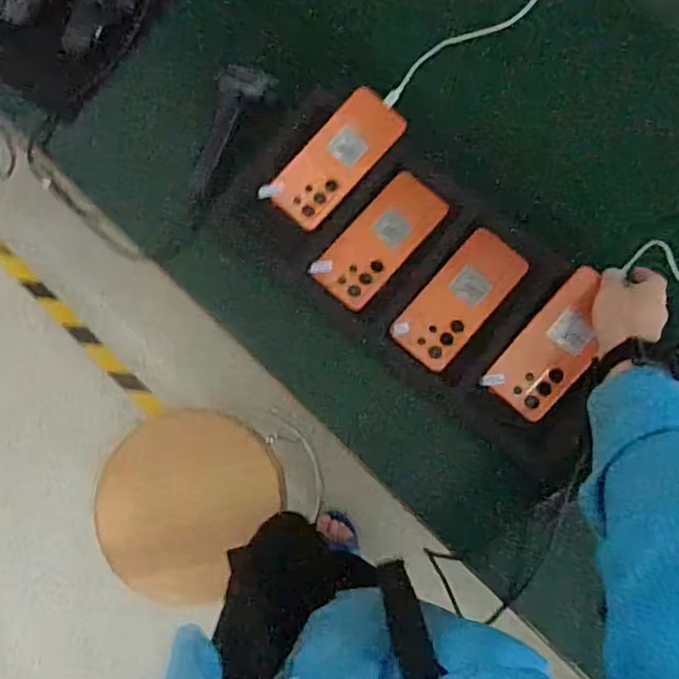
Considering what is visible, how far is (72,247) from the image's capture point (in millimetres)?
1415

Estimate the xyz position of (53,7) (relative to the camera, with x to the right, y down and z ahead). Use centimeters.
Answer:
(-35.9, -41.7, 76.4)

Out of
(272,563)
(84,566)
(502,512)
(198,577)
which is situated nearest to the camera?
(502,512)

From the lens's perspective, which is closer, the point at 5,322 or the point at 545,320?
the point at 545,320

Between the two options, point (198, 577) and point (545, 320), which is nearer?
point (545, 320)

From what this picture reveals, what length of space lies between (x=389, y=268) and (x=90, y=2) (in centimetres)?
50.4

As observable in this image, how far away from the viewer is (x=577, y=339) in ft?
2.158

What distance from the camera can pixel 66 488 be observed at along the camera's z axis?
1366 millimetres

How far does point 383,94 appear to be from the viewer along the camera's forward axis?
0.719 m

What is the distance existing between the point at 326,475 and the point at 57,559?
2.019 ft

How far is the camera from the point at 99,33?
758 mm

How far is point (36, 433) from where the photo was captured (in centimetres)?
140.1

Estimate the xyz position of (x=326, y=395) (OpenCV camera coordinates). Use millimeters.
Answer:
(-15, 65, 707)

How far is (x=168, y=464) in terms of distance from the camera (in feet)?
3.237

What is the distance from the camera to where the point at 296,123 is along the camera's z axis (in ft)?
2.372

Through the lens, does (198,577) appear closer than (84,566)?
Yes

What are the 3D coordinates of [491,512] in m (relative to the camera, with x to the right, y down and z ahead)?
(0.169, 0.192, 0.674)

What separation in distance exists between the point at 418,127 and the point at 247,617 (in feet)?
1.976

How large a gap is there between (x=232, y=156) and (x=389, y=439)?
1.251 feet

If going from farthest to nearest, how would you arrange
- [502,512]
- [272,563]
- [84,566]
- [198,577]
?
[84,566] > [198,577] > [272,563] > [502,512]

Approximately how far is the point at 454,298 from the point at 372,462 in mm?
209

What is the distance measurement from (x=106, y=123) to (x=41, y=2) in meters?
0.180

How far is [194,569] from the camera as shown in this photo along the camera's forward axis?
0.937 meters
